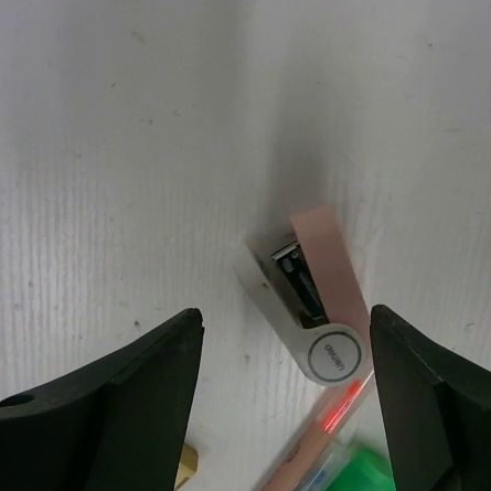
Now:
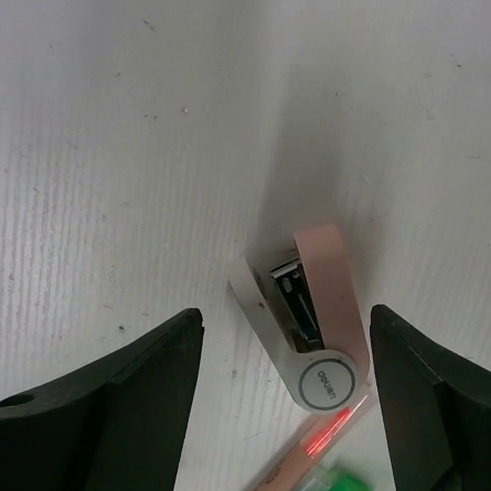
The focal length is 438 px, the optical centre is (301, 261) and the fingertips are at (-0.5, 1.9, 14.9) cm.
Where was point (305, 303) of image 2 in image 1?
[306, 281]
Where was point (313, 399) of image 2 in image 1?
[323, 372]
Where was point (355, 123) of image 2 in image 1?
[338, 109]
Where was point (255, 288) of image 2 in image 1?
[258, 270]
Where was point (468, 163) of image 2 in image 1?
[449, 137]
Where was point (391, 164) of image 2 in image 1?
[375, 145]
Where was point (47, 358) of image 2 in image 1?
[70, 358]
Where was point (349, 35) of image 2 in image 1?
[324, 27]
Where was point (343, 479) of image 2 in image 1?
[361, 452]
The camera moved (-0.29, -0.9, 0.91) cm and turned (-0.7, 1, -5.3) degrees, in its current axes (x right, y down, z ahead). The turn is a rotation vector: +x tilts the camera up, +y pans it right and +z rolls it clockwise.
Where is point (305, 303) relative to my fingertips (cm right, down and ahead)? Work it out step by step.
Same point in image 1: (306, 281)
Lens distortion: small
With the camera's turn undone = (306, 281) rotated by (0.7, -1, 5.3) degrees = (297, 276)
Shift in y = 276 − 303 = -27 px
Pixels from centre = 276 − 261 = 15 px
Depth = (focal length × move down − pixels from centre × move ahead) ÷ shift = (438 × (-0.9) − 15 × 0.91) ÷ (-27) = (-394.2 − 13.65) ÷ (-27) = -407.85 ÷ (-27) = 15.1 cm
Right of the camera = (x − centre x) × depth ÷ focal length = (305 − 301) × 15.1 ÷ 438 = 0.1 cm
Down from the camera = (y − centre y) × depth ÷ focal length = (303 − 261) × 15.1 ÷ 438 = 1.4 cm
Offset = (right, down, depth) − fingertips = (0.1, 1.4, 15.1) − (-0.5, 1.9, 14.9) = (0.6, -0.5, 0.2) cm
Is that point where the fingertips would close? yes
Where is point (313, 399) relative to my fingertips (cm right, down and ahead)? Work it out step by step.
Same point in image 1: (323, 372)
Lens distortion: small
With the camera's turn undone = (323, 372) rotated by (0.7, -1, 5.3) degrees = (305, 367)
Shift in y = 367 − 399 = -32 px
Pixels from centre = 367 − 261 = 106 px
Depth = (focal length × move down − pixels from centre × move ahead) ÷ shift = (438 × (-0.9) − 106 × 0.91) ÷ (-32) = (-394.2 − 96.46) ÷ (-32) = -490.66 ÷ (-32) = 15.3 cm
Right of the camera = (x − centre x) × depth ÷ focal length = (313 − 301) × 15.3 ÷ 438 = 0.4 cm
Down from the camera = (y − centre y) × depth ÷ focal length = (399 − 261) × 15.3 ÷ 438 = 4.8 cm
Offset = (right, down, depth) − fingertips = (0.4, 4.8, 15.3) − (-0.5, 1.9, 14.9) = (0.9, 2.9, 0.4) cm
Is that point where the fingertips would close? no
